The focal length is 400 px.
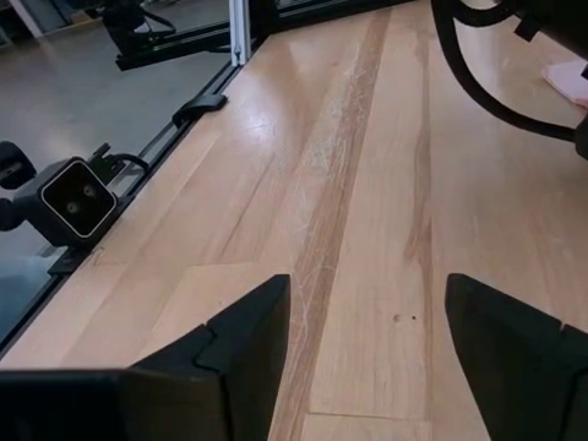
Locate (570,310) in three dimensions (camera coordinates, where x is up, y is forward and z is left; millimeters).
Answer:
(-35, 144, -108)

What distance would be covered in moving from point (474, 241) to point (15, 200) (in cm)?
27.7

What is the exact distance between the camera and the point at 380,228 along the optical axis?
0.212 m

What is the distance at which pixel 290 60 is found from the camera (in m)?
0.478

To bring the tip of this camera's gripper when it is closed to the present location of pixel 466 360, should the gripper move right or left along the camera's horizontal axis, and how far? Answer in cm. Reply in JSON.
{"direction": "right", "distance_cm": 2.0}

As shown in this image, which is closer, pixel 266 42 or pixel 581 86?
pixel 581 86

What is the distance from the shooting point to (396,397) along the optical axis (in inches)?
5.64

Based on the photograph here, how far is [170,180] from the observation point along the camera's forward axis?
0.335 m

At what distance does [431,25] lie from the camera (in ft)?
1.397

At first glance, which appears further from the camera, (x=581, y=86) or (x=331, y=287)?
(x=581, y=86)

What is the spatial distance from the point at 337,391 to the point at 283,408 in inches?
0.88

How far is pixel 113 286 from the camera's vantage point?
0.825 ft

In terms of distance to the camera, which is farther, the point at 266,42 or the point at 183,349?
the point at 266,42

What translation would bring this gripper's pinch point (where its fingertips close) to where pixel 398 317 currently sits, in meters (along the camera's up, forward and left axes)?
(-0.023, 0.060, -0.025)

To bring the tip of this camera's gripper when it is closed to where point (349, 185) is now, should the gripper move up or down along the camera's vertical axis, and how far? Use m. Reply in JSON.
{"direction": "up", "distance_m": 0.041}

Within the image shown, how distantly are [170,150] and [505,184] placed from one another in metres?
0.294

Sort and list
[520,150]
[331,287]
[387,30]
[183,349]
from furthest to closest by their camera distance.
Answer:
[387,30] > [520,150] > [331,287] > [183,349]

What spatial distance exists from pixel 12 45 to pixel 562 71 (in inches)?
248.97

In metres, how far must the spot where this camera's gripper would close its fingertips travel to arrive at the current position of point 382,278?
0.083

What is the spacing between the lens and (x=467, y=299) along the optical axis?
0.088 meters

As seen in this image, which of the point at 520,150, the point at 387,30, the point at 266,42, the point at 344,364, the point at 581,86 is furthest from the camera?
the point at 266,42

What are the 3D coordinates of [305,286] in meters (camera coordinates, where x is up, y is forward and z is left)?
(-0.033, 0.200, -0.006)

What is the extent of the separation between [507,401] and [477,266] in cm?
11.0

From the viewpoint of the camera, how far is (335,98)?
358 mm

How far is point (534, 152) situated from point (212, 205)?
21.0 cm

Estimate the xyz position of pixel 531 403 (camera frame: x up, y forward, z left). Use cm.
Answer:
(-3.2, 6.5, -4.1)

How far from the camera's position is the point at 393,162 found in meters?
0.254
